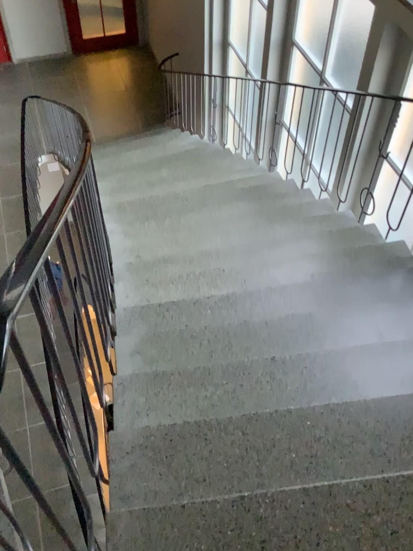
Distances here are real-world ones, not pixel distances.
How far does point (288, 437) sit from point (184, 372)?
0.53 m

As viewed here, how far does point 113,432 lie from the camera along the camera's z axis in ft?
5.85

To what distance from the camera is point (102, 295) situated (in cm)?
203

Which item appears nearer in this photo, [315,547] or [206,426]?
[315,547]

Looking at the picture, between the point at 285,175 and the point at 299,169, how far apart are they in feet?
0.78

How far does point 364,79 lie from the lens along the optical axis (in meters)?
3.81

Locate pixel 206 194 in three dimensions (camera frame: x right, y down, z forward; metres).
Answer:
(0.00, -0.67, 4.75)

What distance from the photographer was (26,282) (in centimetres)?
97

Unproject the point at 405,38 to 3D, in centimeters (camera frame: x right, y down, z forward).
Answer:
(121, -143, 347)

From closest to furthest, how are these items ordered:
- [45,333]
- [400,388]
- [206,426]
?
1. [45,333]
2. [206,426]
3. [400,388]

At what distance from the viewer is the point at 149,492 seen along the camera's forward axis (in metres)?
1.59

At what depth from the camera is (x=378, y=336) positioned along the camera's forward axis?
90.7 inches

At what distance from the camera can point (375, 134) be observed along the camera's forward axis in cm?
387

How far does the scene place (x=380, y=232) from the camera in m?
3.58

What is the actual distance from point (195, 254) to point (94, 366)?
68.3 inches

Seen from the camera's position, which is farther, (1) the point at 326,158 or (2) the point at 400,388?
(1) the point at 326,158

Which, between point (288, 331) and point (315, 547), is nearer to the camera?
point (315, 547)

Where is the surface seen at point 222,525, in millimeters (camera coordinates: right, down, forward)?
(39, 599, 1399)

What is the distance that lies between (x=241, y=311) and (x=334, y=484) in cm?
119

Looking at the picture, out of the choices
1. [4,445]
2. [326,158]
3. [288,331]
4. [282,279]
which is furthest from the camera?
[326,158]

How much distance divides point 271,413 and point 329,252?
1.60m

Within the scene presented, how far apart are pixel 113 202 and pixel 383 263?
2.42m

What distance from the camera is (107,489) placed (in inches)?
62.2
